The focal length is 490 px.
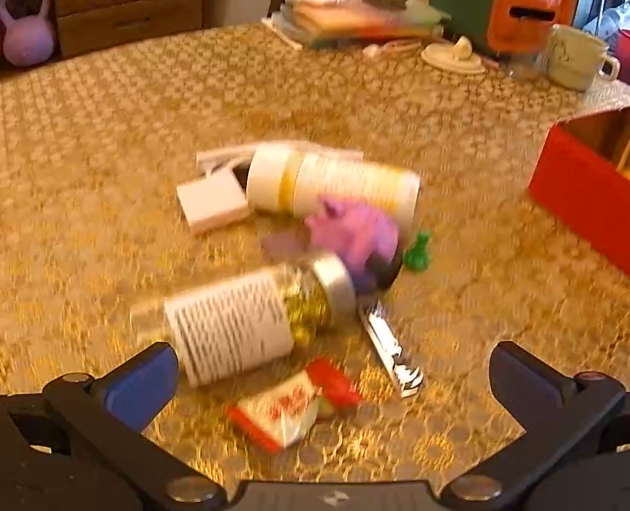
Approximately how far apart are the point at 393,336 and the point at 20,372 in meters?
0.21

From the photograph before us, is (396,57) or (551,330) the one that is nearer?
(551,330)

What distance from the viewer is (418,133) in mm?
437

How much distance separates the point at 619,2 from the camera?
2.26 meters

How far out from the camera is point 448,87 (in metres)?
0.53

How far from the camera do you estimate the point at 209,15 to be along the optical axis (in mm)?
1558

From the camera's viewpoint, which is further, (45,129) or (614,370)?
(45,129)

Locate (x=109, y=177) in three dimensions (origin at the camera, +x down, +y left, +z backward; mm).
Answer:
(-60, 162, -354)

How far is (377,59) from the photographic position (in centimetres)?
57.8

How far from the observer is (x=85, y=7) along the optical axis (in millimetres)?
1252

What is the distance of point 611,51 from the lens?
226.4 cm

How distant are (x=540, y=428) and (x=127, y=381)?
8.6 cm

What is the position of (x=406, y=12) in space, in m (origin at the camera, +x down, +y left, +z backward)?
(-0.333, -0.124, -0.599)

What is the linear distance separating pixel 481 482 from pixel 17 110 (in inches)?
21.21

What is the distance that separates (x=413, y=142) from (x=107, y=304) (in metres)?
0.29

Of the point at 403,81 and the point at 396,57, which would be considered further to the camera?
the point at 396,57

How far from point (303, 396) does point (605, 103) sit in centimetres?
61.6

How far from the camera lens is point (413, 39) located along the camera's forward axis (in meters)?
0.64

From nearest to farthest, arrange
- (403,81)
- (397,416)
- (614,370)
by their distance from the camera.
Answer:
(397,416), (614,370), (403,81)

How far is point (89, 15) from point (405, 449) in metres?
1.55

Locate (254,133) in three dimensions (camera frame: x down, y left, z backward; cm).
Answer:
(-10.6, 5.4, -41.5)

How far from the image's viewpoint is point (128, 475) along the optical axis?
0.06 m

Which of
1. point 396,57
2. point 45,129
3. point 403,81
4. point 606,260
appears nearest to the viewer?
point 606,260
